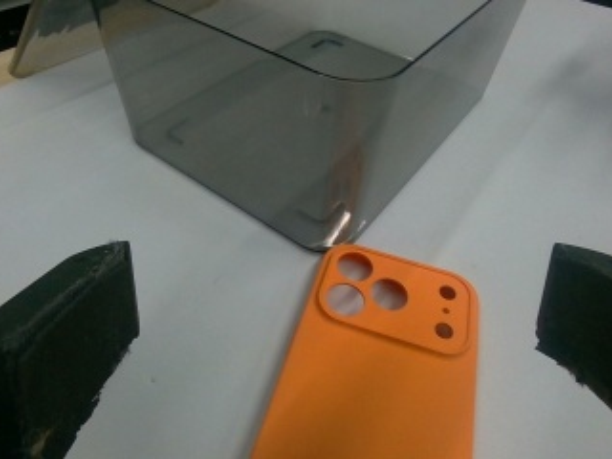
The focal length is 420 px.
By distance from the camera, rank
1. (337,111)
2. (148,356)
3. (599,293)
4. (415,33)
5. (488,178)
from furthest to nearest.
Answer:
(415,33), (488,178), (148,356), (337,111), (599,293)

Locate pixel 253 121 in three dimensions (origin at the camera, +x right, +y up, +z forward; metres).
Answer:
(-0.022, 0.046, 0.174)

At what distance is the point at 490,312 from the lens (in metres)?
0.20

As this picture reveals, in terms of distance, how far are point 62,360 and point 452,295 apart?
16.4 cm

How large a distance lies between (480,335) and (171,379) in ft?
0.45

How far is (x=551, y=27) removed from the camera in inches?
16.72

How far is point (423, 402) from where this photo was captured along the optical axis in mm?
154

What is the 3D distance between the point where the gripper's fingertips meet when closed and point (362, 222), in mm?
100

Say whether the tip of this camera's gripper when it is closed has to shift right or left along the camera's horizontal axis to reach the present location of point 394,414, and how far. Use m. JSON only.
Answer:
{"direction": "right", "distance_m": 0.024}

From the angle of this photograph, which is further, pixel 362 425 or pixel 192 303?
pixel 192 303

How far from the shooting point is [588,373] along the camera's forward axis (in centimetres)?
7.8

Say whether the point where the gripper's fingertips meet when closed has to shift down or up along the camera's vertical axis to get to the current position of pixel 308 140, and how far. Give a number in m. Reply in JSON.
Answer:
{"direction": "up", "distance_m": 0.041}

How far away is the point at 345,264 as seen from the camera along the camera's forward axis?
198 millimetres

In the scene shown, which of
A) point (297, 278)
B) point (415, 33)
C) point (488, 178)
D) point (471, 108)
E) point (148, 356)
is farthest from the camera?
point (415, 33)

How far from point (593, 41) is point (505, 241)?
1.048 feet

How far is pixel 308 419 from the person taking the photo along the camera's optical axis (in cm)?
14.8

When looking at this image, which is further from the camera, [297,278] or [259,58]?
[297,278]

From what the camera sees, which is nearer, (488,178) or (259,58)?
(259,58)

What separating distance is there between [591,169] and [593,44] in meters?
0.21

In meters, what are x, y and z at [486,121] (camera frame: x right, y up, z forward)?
(0.131, 0.079, 0.302)

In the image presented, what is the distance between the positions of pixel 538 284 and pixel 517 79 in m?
0.21

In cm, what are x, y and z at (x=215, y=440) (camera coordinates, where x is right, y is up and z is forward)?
(-3.3, -7.8, 15.1)

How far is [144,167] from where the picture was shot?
24.4 centimetres

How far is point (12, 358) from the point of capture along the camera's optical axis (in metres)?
0.05

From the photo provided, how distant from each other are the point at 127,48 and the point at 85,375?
18.0 centimetres

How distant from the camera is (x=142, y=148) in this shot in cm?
25.5

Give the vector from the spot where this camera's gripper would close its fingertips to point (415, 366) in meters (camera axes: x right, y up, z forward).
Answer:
(0.035, -0.047, 0.051)
